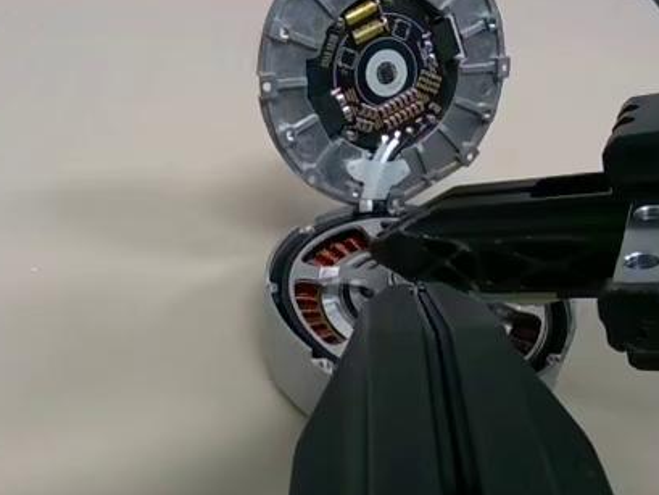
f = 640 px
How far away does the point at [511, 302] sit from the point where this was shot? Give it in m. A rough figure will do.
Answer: Roughly 0.17 m.
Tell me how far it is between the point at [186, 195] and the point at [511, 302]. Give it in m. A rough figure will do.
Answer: My estimate is 0.15 m.
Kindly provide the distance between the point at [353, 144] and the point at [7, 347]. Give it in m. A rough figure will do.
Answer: Close to 0.13 m.
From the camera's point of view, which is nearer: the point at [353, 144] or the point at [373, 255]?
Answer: That would be the point at [373, 255].
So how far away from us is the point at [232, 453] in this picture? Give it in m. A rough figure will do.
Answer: About 0.17 m.
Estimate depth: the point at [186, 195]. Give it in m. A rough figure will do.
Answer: Close to 0.27 m.
